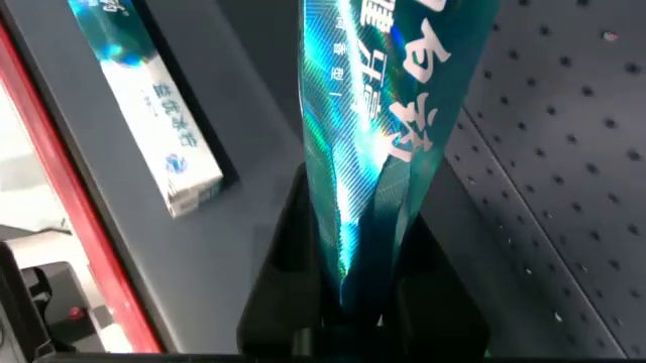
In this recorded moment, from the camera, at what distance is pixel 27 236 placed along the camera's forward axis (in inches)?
30.69

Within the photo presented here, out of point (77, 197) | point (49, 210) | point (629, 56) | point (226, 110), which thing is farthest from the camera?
point (49, 210)

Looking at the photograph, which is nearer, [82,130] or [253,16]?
[82,130]

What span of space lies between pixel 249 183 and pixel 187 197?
0.07 m

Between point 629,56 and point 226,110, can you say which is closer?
point 629,56

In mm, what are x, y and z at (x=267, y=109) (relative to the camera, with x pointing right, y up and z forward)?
(-47, 64, 290)

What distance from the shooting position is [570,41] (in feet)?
0.69

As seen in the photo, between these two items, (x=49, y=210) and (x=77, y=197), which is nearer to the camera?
(x=77, y=197)

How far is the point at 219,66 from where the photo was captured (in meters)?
0.29

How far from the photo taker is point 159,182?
197 mm

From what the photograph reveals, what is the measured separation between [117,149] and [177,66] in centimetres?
8.7

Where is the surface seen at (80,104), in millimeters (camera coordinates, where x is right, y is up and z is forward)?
(-183, 59, 247)

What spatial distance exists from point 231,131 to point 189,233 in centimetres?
8.9

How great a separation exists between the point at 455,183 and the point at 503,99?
0.10 meters

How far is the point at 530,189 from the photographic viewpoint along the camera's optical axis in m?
0.28

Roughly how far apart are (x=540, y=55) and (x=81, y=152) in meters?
0.33

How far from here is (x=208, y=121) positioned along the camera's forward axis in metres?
0.27

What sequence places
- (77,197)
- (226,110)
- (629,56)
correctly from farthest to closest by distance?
(226,110)
(77,197)
(629,56)

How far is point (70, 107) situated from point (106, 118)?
0.085 feet

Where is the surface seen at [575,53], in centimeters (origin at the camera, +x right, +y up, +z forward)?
(16.4, 8.3, 21.0)

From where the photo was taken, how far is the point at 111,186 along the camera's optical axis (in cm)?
23.3

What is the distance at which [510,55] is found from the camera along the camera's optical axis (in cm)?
24.4

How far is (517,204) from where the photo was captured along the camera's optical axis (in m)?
0.29
